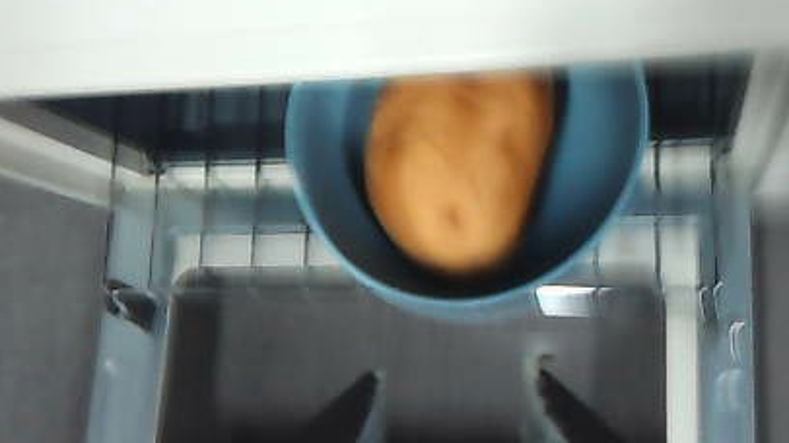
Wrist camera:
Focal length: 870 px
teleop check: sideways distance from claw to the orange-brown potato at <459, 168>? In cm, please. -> left: 0.1 cm
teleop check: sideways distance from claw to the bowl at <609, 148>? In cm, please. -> right: 5.0 cm
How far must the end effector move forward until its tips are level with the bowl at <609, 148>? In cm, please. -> 17.3 cm
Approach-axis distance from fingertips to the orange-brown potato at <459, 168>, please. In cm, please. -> 16.1 cm
